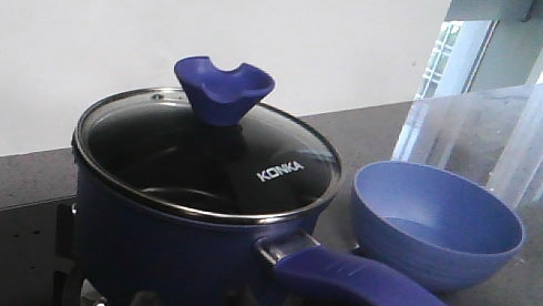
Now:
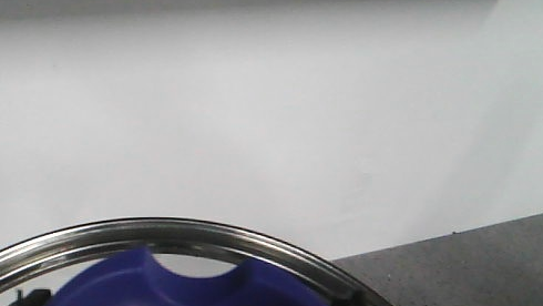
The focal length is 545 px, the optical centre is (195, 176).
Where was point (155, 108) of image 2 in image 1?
out of view
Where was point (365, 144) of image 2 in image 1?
[156, 28]
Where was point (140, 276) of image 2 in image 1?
moved
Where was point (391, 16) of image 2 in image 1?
out of view
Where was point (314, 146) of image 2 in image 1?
[112, 23]
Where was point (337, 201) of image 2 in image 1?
[138, 79]
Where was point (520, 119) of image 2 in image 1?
[281, 24]
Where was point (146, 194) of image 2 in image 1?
out of view
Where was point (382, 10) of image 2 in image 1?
out of view
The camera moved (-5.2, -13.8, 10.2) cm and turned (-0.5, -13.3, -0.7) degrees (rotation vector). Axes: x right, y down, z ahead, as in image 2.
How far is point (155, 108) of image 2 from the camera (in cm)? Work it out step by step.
Match in image 1: out of view, so can't triangulate
Depth by eye ≈ 38.8 cm
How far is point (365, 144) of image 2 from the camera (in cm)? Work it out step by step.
Match in image 1: (156, 28)
Lens distortion: small
Corrected for the turn = (156, 28) rotated by (0.5, 13.3, 0.7) degrees = (285, 22)
Parallax in y = 22 - 144 = -122 px
Pixels from centre = 22 - 176 = -154 px
Depth = (focal length · move down - pixels from centre · move ahead) / parallax = (545 · (-13.8) - (-154) · 10.2) / (-122) = (-7521 - (-1570.8)) / (-122) = -5950.2 / (-122) = 48.8 cm
